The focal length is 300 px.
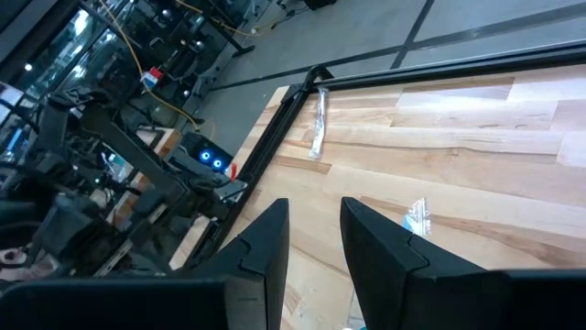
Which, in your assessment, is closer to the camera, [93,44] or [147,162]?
[147,162]

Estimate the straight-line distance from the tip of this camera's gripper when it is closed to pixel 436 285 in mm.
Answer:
60

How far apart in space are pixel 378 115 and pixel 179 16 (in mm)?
4261

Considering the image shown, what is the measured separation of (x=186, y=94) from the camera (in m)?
4.61

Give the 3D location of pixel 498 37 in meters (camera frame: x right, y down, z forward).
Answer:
(1.078, -0.653, 1.535)

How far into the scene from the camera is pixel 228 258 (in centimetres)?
6.4

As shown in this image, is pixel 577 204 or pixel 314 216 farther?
pixel 314 216

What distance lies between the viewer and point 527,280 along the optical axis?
34mm

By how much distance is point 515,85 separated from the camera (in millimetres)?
393

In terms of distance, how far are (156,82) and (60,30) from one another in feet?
4.50

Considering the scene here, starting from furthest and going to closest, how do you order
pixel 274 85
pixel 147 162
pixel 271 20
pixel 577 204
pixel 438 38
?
pixel 271 20
pixel 274 85
pixel 438 38
pixel 147 162
pixel 577 204

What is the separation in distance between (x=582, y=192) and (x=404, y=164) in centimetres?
20.0

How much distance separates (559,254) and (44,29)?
5.07 metres

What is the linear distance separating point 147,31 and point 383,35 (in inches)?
119.31

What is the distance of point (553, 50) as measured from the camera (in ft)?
1.21

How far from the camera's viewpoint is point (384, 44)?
2228 millimetres

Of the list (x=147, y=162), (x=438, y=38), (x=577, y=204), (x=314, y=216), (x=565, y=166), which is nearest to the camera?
(x=577, y=204)

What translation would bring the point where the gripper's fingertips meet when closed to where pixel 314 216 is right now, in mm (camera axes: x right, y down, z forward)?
(30, 75, 412)

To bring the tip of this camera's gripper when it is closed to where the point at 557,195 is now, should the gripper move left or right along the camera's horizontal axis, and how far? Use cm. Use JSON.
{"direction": "right", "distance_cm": 26.0}

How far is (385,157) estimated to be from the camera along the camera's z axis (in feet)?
1.59

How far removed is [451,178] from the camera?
0.39 meters

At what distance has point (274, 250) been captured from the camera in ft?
0.22

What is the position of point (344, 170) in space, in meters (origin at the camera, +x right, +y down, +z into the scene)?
(0.095, 0.013, 0.531)

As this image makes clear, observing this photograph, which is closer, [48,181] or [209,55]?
[48,181]

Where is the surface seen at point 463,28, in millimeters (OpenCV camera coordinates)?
(1017, -789, 1741)

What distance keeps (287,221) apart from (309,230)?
43.5 cm

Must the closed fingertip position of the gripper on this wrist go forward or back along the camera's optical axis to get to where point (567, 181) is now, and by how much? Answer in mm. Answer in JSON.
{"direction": "forward", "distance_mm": 192}
